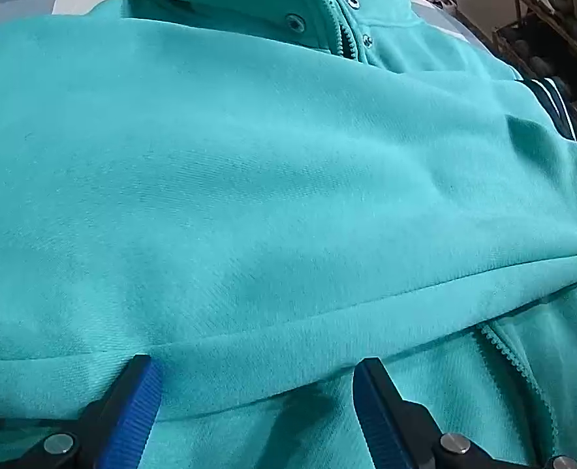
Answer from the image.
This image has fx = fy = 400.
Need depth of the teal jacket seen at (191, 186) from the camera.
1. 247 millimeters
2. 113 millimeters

2. 113 millimeters

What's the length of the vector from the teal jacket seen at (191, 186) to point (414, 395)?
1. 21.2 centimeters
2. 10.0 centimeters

2. 10.0 centimeters

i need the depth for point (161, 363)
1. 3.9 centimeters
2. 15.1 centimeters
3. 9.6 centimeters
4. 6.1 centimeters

3. 9.6 centimeters

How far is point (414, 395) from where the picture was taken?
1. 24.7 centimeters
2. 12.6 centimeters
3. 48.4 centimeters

2. 12.6 centimeters

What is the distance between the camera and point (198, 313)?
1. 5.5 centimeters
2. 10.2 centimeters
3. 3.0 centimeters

2. 10.2 centimeters

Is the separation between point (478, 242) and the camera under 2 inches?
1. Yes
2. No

2. No

